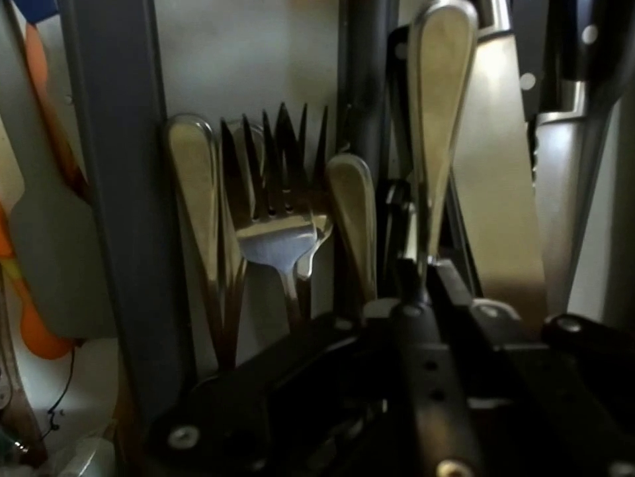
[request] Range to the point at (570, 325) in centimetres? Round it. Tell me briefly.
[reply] The depth is 12 cm.
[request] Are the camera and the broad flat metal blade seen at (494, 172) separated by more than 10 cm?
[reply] Yep
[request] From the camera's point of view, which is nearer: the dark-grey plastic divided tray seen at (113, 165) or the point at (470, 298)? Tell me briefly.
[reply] It looks like the point at (470, 298) is nearer.
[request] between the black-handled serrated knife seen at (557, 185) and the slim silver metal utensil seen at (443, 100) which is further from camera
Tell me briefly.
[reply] the black-handled serrated knife
